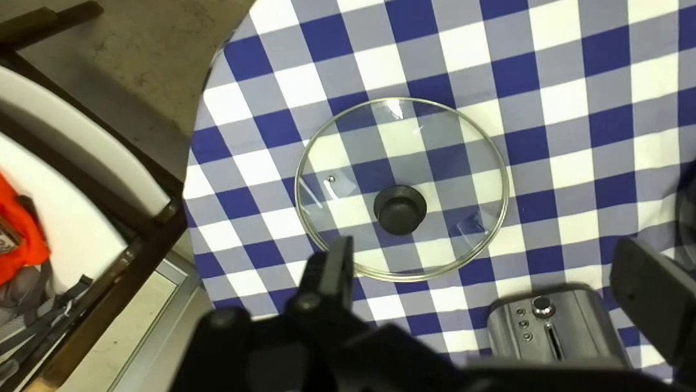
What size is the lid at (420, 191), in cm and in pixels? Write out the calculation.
True size ~ 24.8 cm
Edges: (298, 170), (505, 207)
Size in pixels = sqrt((505 - 298)**2 + (207 - 170)**2) = 210 px
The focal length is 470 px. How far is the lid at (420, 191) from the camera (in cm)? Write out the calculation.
Depth = focal length * true size / size in pixels = 470 * 24.8 / 210 = 55.5 cm
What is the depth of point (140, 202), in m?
0.980
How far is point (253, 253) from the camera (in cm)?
62.2
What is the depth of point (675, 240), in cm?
56.2
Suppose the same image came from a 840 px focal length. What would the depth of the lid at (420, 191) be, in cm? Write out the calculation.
Depth = focal length * true size / size in pixels = 840 * 24.8 / 210 = 99.2 cm
